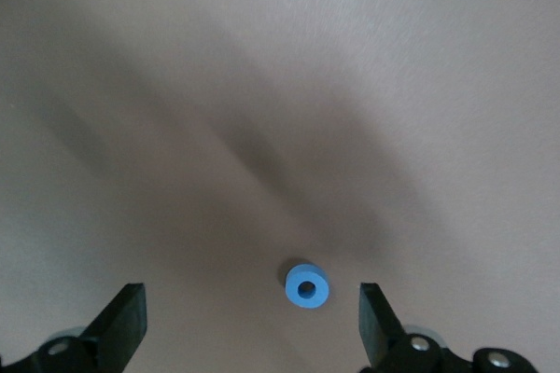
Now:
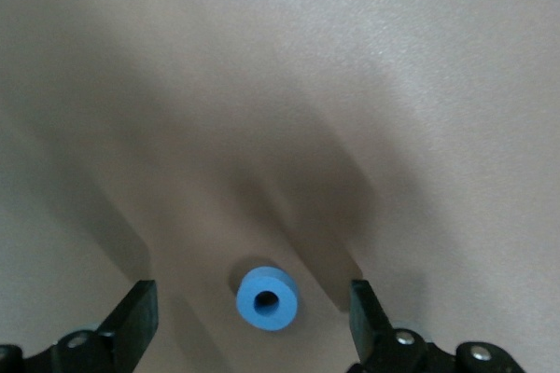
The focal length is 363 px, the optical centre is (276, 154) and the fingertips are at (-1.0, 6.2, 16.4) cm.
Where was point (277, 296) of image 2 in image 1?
[314, 284]
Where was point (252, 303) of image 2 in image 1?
[296, 290]
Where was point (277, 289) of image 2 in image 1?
[313, 279]
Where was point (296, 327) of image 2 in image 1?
[330, 304]
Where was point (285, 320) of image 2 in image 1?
[321, 300]
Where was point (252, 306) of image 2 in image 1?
[297, 292]
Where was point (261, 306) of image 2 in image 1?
[303, 292]
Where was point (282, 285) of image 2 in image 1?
[316, 276]
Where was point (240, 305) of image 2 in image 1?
[288, 292]
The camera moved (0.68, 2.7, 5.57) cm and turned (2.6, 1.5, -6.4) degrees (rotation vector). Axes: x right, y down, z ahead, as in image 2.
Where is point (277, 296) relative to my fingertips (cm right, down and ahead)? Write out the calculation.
Match in image 1: (314, 284)
Lens distortion: small
Without the rotation = (314, 284) rotated by (-2.6, -1.5, 6.4) degrees = (289, 306)
Parallax in x = 289 - 277 = 12 px
Pixels from centre = 289 - 276 = 13 px
Depth = (focal length * move right - pixels from centre * move ahead) / parallax = (363 * 0.68 - 13 * 5.57) / 12 = (246.84 - 72.41) / 12 = 174.43 / 12 = 14.5 cm
Right of the camera = (x - centre x) * depth / focal length = (277 - 276) * 14.5 / 363 = 0.0 cm
Down from the camera = (y - centre y) * depth / focal length = (296 - 154) * 14.5 / 363 = 5.7 cm
From the fingertips = (right, down, depth) - fingertips = (0.0, 5.7, 14.5) - (-1.0, 6.2, 16.4) = (1.0, -0.5, -1.9) cm
Would the fingertips close on that exact spot? yes
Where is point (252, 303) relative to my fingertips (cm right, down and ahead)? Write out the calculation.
Match in image 1: (296, 290)
Lens distortion: small
Without the rotation = (296, 290) rotated by (-2.6, -1.5, 6.4) degrees = (270, 310)
Parallax in x = 270 - 252 = 18 px
Pixels from centre = 270 - 276 = -6 px
Depth = (focal length * move right - pixels from centre * move ahead) / parallax = (363 * 0.68 - (-6) * 5.57) / 18 = (246.84 - (-33.42)) / 18 = 280.26 / 18 = 15.6 cm
Right of the camera = (x - centre x) * depth / focal length = (252 - 276) * 15.6 / 363 = -1.0 cm
Down from the camera = (y - centre y) * depth / focal length = (303 - 154) * 15.6 / 363 = 6.4 cm
From the fingertips = (right, down, depth) - fingertips = (-1.0, 6.4, 15.6) - (-1.0, 6.2, 16.4) = (0.0, 0.2, -0.8) cm
Would the fingertips close on that exact spot? yes
